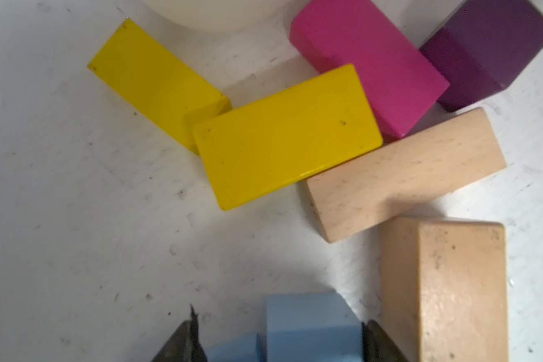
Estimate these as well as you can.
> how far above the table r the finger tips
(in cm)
2 centimeters
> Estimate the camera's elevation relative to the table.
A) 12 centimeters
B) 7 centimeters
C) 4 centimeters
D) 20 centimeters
A
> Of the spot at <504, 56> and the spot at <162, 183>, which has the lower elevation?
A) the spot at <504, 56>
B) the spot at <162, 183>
B
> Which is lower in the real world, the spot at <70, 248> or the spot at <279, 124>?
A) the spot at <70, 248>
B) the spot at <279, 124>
A
